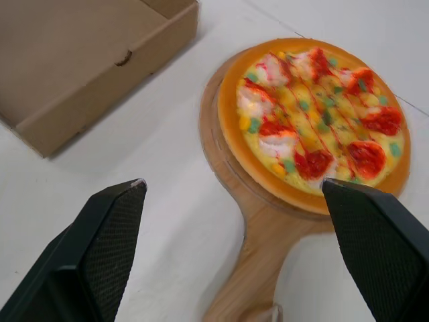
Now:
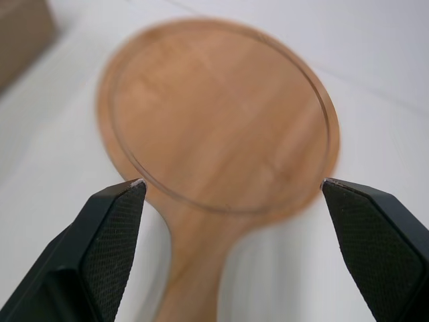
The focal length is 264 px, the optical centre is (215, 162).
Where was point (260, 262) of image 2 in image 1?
[314, 264]
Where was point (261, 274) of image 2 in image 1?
[312, 274]
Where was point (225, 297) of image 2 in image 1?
[279, 279]
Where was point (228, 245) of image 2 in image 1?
[292, 241]
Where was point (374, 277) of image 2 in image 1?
on the gripper
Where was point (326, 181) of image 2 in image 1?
on the gripper
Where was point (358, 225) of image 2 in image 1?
on the gripper
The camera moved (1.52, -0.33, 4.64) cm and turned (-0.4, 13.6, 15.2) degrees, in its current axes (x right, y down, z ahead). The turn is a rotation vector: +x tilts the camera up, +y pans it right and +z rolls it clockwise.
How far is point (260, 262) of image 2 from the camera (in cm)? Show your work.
Same point in image 1: (314, 264)
Lens distortion: small
Without the rotation = (314, 264) rotated by (0.4, -13.6, -15.2) degrees = (269, 236)
Parallax in y = 236 - 262 = -26 px
Pixels from centre = 236 - 162 = 74 px
Depth = (focal length · move down - pixels from centre · move ahead) / parallax = (264 · (-0.33) - 74 · 4.64) / (-26) = (-87.12 - 343.36) / (-26) = -430.48 / (-26) = 16.6 cm
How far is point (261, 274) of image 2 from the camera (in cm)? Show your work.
Same point in image 1: (312, 274)
Lens distortion: small
Without the rotation = (312, 274) rotated by (0.4, -13.6, -15.2) degrees = (269, 245)
Parallax in y = 245 - 274 = -29 px
Pixels from centre = 245 - 162 = 83 px
Depth = (focal length · move down - pixels from centre · move ahead) / parallax = (264 · (-0.33) - 83 · 4.64) / (-29) = (-87.12 - 385.12) / (-29) = -472.24 / (-29) = 16.3 cm
